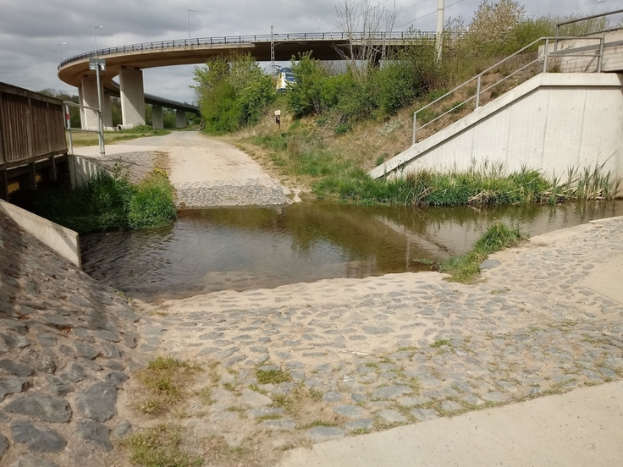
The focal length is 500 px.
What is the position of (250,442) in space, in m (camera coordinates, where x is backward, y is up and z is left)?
(-3.65, -1.53, 0.44)

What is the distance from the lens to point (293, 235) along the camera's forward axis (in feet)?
40.3

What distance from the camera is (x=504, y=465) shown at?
335cm

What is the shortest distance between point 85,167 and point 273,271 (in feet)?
26.4

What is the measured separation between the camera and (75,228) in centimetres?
1198

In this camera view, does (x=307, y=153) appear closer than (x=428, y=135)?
No

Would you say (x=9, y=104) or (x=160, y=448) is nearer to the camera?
(x=160, y=448)

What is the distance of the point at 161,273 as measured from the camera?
9.28 meters

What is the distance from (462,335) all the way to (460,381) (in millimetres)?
1149

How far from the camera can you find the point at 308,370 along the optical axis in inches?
189

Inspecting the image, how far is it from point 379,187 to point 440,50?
7.58 metres

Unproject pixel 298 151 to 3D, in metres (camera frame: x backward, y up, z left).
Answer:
(-22.06, 3.66, 0.58)

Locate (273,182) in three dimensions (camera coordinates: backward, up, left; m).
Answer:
(-18.28, 1.88, 1.38)

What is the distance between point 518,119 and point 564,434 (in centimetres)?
1476

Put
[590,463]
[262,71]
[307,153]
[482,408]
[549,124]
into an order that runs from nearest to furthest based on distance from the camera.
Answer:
[590,463], [482,408], [549,124], [307,153], [262,71]

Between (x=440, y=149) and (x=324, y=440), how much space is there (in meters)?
14.5

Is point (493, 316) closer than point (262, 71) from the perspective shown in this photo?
Yes

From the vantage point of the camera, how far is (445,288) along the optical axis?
24.2 feet

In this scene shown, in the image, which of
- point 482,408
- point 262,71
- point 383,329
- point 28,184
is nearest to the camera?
point 482,408

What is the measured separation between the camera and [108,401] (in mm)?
3939

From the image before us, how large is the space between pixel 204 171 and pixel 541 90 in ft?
40.1

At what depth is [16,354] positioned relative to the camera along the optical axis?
154 inches

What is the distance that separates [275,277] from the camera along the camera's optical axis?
907 centimetres
